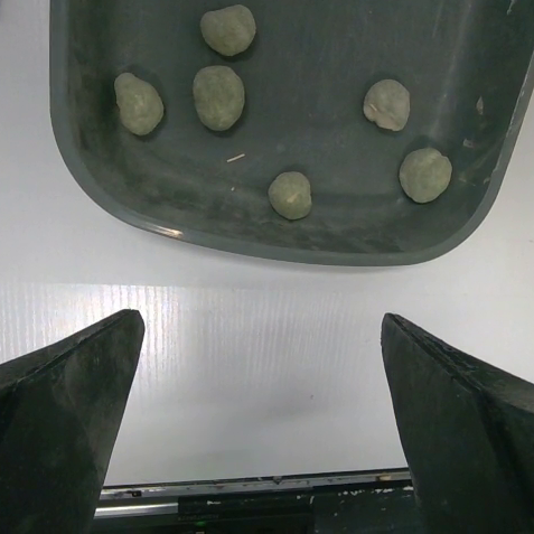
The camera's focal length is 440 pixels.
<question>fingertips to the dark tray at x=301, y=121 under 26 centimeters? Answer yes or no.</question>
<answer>yes</answer>
